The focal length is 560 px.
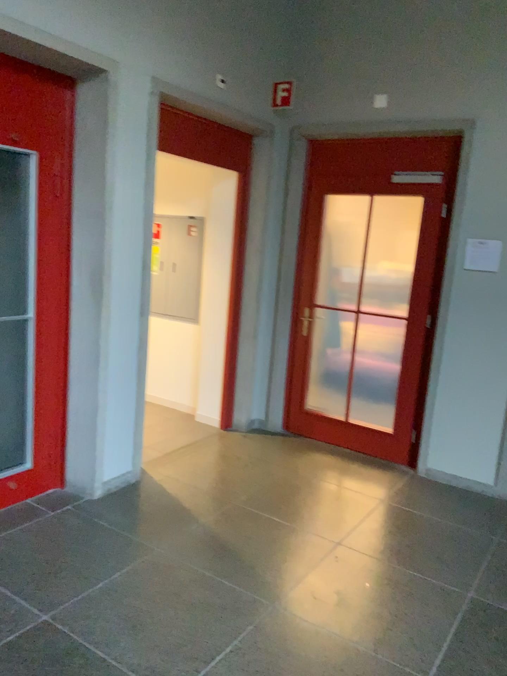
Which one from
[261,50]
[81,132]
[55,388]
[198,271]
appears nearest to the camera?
[81,132]

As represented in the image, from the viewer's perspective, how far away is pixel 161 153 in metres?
3.68

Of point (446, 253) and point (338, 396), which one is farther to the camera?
point (338, 396)

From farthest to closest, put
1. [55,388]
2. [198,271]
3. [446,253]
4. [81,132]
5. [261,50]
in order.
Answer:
[198,271] > [261,50] > [446,253] > [55,388] > [81,132]

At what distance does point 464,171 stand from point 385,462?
2.12m

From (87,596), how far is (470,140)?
345 cm

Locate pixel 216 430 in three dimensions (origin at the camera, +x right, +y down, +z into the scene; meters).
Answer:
(-0.30, 0.82, 4.64)

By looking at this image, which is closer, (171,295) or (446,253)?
(446,253)

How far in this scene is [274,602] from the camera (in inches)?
98.1

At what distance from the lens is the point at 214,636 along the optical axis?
7.37 feet

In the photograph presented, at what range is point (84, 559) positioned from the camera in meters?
2.69

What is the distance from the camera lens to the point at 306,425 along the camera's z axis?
15.2 ft

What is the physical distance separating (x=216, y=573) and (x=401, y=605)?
856 mm

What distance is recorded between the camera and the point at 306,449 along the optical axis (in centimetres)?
438

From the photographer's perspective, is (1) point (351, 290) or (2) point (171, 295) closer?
(1) point (351, 290)

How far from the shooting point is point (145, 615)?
7.66 feet

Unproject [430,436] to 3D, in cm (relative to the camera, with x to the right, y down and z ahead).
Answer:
(127, 75, 403)

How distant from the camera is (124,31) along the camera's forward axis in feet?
10.1

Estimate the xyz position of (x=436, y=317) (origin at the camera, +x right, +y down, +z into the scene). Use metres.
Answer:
(1.28, -0.10, 3.93)

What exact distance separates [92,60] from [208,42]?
110 centimetres

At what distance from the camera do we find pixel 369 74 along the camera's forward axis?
4.03m

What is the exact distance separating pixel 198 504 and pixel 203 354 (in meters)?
1.60

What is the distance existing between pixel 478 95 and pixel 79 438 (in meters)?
3.31
